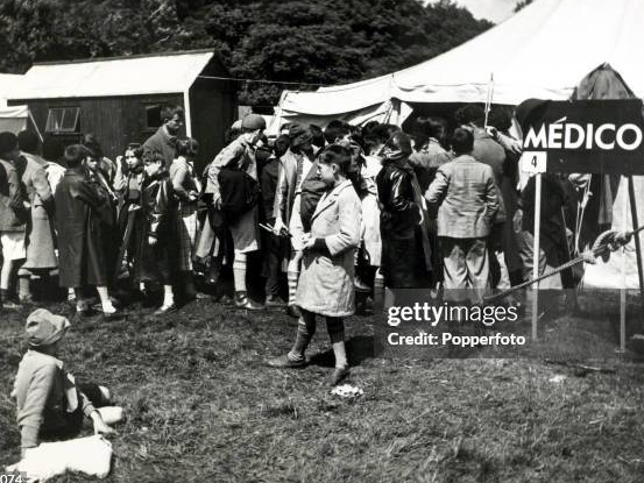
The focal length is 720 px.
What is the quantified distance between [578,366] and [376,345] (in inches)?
61.6

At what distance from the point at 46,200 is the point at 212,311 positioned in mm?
2001

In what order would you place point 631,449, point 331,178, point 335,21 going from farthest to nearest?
point 335,21
point 331,178
point 631,449

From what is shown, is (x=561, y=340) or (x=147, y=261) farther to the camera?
(x=147, y=261)

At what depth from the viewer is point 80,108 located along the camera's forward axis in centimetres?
1452

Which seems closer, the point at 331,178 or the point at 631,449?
the point at 631,449

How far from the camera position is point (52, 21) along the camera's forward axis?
12.5 meters

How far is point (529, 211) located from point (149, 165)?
12.0 ft

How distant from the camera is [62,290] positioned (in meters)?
7.94

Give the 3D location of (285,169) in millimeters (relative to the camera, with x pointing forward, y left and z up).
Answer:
(6920, 347, 694)

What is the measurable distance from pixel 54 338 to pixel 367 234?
3146mm

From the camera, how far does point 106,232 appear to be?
7323mm

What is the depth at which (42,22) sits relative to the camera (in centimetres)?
1243

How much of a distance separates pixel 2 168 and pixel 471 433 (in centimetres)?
535

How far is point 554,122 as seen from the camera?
567 cm

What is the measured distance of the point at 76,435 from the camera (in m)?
4.21

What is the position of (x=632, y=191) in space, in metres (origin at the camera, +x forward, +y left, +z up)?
(5.74, -2.46, 0.40)

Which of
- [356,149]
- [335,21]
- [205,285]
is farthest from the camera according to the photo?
[335,21]

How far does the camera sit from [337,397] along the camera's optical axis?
494 centimetres

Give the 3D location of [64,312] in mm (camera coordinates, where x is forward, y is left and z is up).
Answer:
(7072, 2537, -700)

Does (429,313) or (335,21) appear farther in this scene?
(335,21)

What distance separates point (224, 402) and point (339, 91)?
8.95 m

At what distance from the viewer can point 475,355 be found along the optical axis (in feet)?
18.7
